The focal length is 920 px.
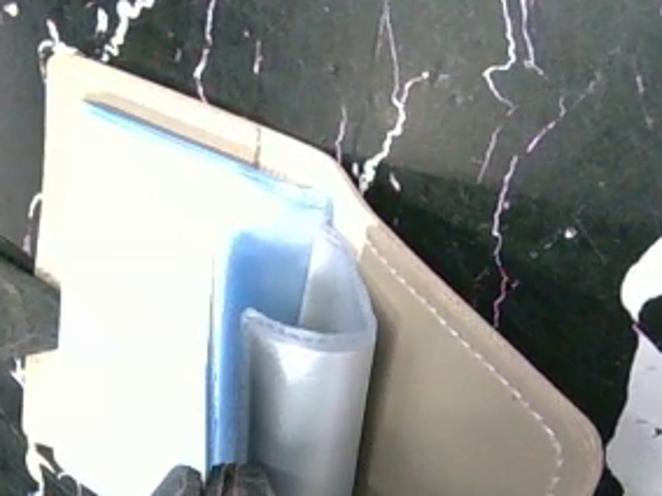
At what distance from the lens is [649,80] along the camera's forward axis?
0.138m

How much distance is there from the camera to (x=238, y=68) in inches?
7.21

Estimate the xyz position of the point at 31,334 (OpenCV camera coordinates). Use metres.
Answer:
(-0.072, 0.021, 0.216)

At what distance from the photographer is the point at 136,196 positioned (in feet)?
0.631

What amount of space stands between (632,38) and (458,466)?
71 mm

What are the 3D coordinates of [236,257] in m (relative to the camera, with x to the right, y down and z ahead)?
(-0.017, 0.002, 0.161)

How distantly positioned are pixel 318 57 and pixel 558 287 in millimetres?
59

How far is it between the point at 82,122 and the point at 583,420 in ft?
0.409

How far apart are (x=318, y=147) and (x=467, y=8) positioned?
38 millimetres

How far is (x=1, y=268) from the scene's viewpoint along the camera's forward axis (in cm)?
21.0

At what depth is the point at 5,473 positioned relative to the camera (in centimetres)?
28.4

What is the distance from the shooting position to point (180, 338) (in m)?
0.191

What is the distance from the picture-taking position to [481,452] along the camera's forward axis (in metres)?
0.150

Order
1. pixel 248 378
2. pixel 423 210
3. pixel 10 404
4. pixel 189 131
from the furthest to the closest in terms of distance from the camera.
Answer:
pixel 10 404, pixel 189 131, pixel 423 210, pixel 248 378

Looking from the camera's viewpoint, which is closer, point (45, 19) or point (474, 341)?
point (474, 341)

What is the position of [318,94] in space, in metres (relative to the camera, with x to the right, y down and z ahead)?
(-0.003, -0.028, 0.173)

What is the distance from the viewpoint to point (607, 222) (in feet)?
0.481

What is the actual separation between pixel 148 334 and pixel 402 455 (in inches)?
2.67

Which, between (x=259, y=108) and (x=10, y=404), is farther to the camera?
(x=10, y=404)

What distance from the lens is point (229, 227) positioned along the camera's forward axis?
178 millimetres

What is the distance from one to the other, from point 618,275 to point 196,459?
0.100 m

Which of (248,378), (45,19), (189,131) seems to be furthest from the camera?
(45,19)

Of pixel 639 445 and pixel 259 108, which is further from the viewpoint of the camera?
pixel 259 108
